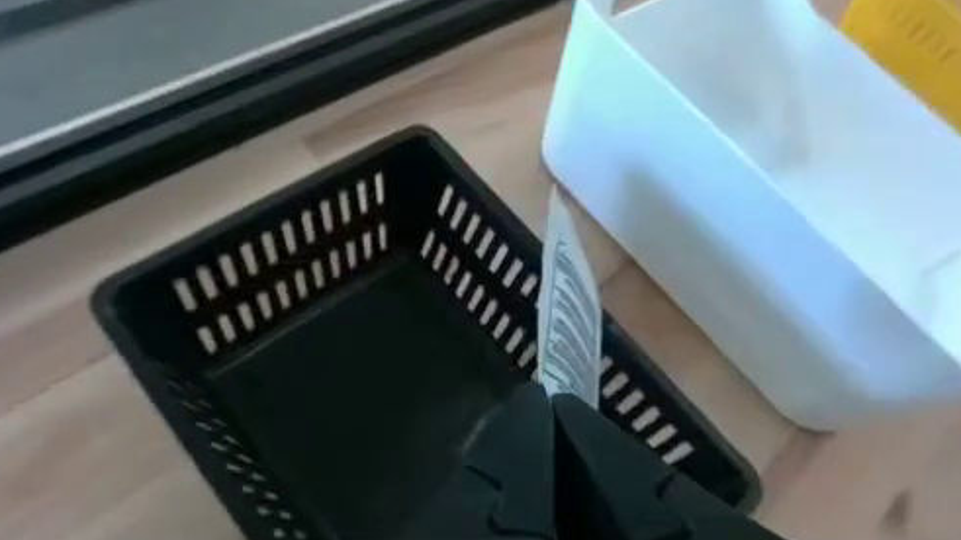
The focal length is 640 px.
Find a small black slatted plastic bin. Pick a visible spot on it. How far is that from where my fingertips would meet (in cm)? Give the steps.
Where the fingertips would meet: at (557, 417), depth: about 11.0 cm
Small black slatted plastic bin: at (321, 329), depth: about 22.1 cm
Ahead = object depth - fingertip depth = 22.1 - 11.0 = 11.1 cm
Right of the fingertips: about -7.2 cm
Down from the fingertips: about -1.1 cm
Distance = sqrt(ahead^2 + right^2 + down^2) = sqrt(11.1^2 + (-7.2)^2 + (-1.1)^2) = 13.3 cm
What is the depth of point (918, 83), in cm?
34.6
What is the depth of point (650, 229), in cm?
24.8
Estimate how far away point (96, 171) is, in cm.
21.5
